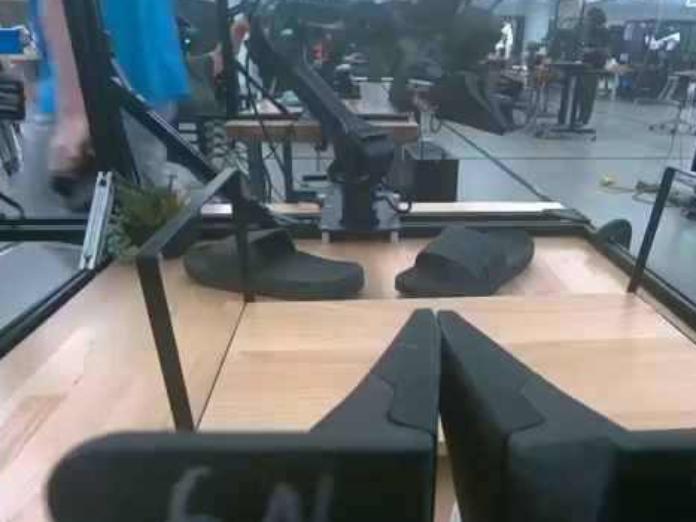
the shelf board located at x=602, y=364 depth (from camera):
372 millimeters.
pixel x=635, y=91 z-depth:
4265 millimeters.
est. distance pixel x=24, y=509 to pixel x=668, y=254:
3380 millimeters.
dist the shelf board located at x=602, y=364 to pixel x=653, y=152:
4823 millimeters.
